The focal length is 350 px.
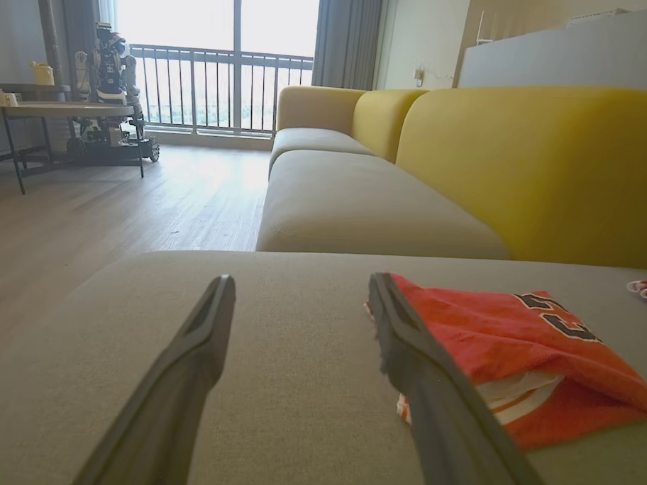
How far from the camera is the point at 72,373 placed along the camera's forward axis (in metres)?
0.297

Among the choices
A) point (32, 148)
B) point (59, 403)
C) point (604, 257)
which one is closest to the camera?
point (59, 403)

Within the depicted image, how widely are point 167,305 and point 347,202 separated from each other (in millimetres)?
573

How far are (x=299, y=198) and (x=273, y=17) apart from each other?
3.207 m

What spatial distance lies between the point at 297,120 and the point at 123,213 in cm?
157.8

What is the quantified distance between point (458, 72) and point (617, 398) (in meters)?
1.836

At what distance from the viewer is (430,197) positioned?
1.031 metres

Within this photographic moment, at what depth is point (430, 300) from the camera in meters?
0.362

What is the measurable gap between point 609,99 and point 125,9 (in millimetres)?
4050

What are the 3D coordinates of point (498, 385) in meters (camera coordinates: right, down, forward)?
(0.145, 0.119, 0.299)

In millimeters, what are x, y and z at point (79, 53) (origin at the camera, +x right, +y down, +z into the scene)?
(-1800, -1400, 2318)

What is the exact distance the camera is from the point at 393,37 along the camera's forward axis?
271.6cm

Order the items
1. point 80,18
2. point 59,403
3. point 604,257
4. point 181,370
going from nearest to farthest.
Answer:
point 181,370 → point 59,403 → point 604,257 → point 80,18

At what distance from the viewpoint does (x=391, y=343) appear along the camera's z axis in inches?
3.27

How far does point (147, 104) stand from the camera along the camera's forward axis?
11.527 feet

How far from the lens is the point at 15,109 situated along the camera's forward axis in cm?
168.3

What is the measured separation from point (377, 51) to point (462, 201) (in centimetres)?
272.5

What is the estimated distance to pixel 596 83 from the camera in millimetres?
975

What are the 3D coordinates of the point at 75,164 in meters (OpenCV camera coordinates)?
(-1.878, -0.594, 2.431)

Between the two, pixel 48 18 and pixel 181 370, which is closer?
pixel 181 370

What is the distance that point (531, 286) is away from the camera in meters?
0.499

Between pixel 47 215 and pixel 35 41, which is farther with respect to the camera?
pixel 35 41

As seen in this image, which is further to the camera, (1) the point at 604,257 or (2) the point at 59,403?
(1) the point at 604,257
